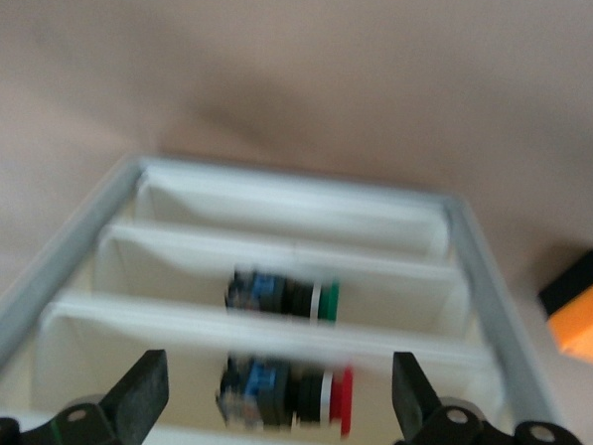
Query: Between the top drawer seen at column 282, row 209 and the red cap seen at column 345, row 400, how far is it in mm?
Result: My estimate is 161 mm.
Query: What's the z-distance of the green cap seen at column 282, row 296 from the camera in mm?
Result: That's 270 mm.
Query: closer one? the red cap seen at column 345, row 400 / the top drawer seen at column 282, row 209
Result: The red cap, by the look of it.
Query: Please tell me the depth of the surface at column 186, row 440 as seen from the camera. Answer in mm.
Result: Looks like 160 mm.
Query: Checking: how far is the surface at column 186, row 440 from the green cap seen at column 282, row 296 in mm?
Result: Somewhere around 122 mm.
Query: How far off is the surface at column 275, row 56 from whoever took this picture in mm?
Result: Maybe 274 mm.
Query: Not the pixel distance, the real one: how far is the surface at column 580, row 162 from the surface at column 568, row 235 in mm?
Result: Looks like 75 mm.
Query: Estimate how far from the lens the surface at column 580, row 162 is. Answer in mm.
Result: Estimated at 291 mm.
